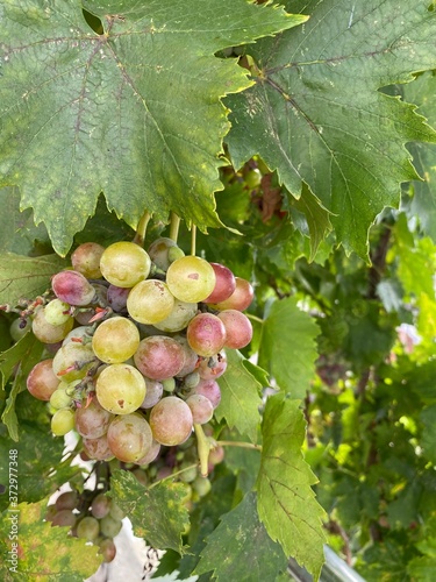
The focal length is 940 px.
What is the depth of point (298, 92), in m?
0.46
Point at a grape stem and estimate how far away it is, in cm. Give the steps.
Position in the image: (202, 449)
Edge pixels: (199, 425), (206, 476)
Apparent size = sqrt((206 - 199)**2 + (476 - 425)**2) = 51 px
Actual size ~ 2.8 cm
Depth = focal length * actual size / apparent size = 940 * 2.8 / 51 = 51.6 cm
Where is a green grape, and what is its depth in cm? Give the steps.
Position in the image: (120, 389)
Edge pixels: (107, 367), (133, 411)
Apparent size = sqrt((133 - 107)**2 + (411 - 367)**2) = 51 px
Actual size ~ 2.3 cm
Depth = focal length * actual size / apparent size = 940 * 2.3 / 51 = 42.4 cm
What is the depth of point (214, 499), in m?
0.68
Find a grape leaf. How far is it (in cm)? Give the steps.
Position in the image: (288, 347)
Edge pixels: (283, 299), (294, 397)
Apparent size = sqrt((294 - 283)**2 + (397 - 299)**2) = 99 px
Actual size ~ 6.9 cm
Depth = focal length * actual size / apparent size = 940 * 6.9 / 99 = 65.5 cm
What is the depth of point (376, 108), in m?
0.46
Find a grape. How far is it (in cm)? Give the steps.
Position in the image: (124, 264)
Edge pixels: (100, 263), (150, 265)
Apparent size = sqrt((150 - 100)**2 + (265 - 263)**2) = 50 px
Actual size ~ 2.2 cm
Depth = focal length * actual size / apparent size = 940 * 2.2 / 50 = 41.4 cm
